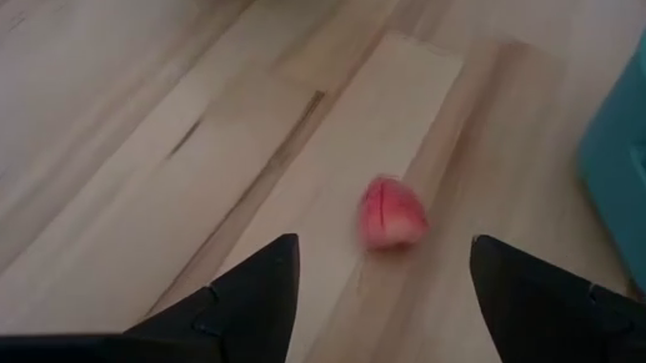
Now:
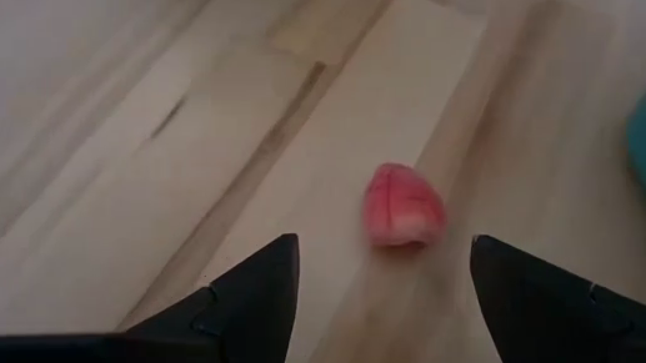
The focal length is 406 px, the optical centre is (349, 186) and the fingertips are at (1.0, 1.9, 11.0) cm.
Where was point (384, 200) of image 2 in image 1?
[378, 207]
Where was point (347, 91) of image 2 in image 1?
[344, 115]
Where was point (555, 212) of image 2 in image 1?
[520, 219]
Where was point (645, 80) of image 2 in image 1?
[592, 112]
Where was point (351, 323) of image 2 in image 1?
[345, 322]
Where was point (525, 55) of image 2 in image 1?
[493, 89]
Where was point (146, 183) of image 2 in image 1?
[166, 195]
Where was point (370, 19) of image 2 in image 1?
[364, 54]
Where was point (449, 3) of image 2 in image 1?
[431, 41]
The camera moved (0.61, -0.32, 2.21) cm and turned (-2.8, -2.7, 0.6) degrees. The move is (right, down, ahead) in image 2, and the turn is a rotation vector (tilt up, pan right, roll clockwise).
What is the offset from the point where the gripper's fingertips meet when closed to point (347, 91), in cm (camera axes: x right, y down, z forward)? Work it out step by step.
In image 1: (344, 115)
Lens distortion: small
Without the rotation = (344, 115) rotated by (2.8, 2.7, -0.6) degrees = (362, 94)
Shift in x = 362 - 347 = 15 px
Pixels from centre = 362 - 349 = 13 px
Depth = (focal length × move right - pixels from centre × move ahead) / shift = (406 × 0.61 - 13 × 2.21) / 15 = (247.66 - 28.73) / 15 = 218.93 / 15 = 14.6 cm
Right of the camera = (x - centre x) × depth / focal length = (347 - 349) × 14.6 / 406 = -0.1 cm
Down from the camera = (y - centre y) × depth / focal length = (91 - 186) × 14.6 / 406 = -3.4 cm
Offset = (right, down, depth) - fingertips = (-0.1, -3.4, 14.6) - (1.0, 1.9, 11.0) = (-1.1, -5.3, 3.6) cm
Would the fingertips close on that exact spot? no
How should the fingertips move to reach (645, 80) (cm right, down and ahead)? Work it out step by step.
In image 1: (592, 112)
Lens distortion: small
Without the rotation = (592, 112) rotated by (2.8, 2.7, -0.6) degrees = (621, 86)
Shift in x = 621 - 645 = -24 px
Pixels from centre = 621 - 349 = 272 px
Depth = (focal length × move right - pixels from centre × move ahead) / shift = (406 × 0.61 - 272 × 2.21) / (-24) = (247.66 - 601.12) / (-24) = -353.46 / (-24) = 14.7 cm
Right of the camera ≈ 10.9 cm
Down from the camera ≈ -3.9 cm
Offset = (right, down, depth) - fingertips = (10.9, -3.9, 14.7) - (1.0, 1.9, 11.0) = (9.9, -5.8, 3.7) cm
Would the fingertips close on that exact spot? no
